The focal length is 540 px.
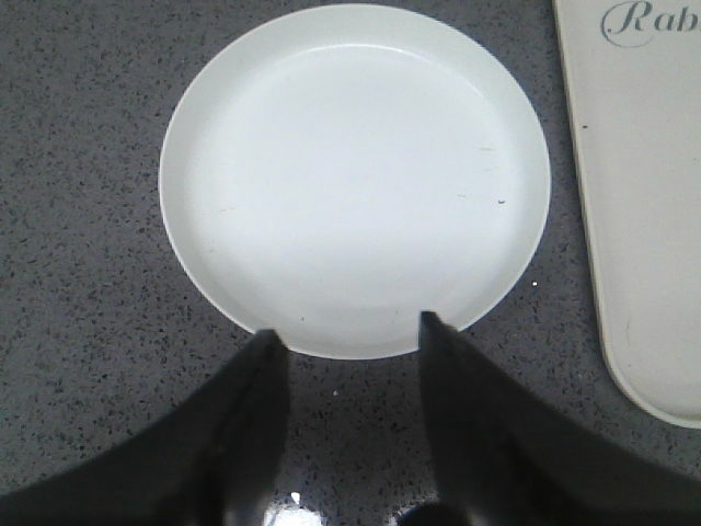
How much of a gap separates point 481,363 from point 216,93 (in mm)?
226

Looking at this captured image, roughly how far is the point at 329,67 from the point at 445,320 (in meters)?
0.152

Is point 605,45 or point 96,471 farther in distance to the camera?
point 605,45

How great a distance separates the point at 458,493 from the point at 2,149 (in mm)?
290

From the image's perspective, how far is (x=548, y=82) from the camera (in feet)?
0.962

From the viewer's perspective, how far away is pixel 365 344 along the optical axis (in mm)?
237

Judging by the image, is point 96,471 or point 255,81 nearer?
point 96,471

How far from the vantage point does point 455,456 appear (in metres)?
0.101

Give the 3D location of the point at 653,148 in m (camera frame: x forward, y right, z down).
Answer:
(0.276, 0.154, -0.046)

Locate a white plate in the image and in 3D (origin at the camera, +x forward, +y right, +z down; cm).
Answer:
(353, 176), at (27.5, 0.1, -3.2)

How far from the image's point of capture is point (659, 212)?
26.6 cm

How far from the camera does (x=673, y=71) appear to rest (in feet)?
0.953

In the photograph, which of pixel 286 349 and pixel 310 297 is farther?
pixel 310 297

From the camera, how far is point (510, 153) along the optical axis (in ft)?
0.895

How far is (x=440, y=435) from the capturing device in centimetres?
11.0

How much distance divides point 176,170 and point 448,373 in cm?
19.8

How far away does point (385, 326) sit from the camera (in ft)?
0.803

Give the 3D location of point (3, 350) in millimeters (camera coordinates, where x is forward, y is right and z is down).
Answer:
(250, -161, 51)
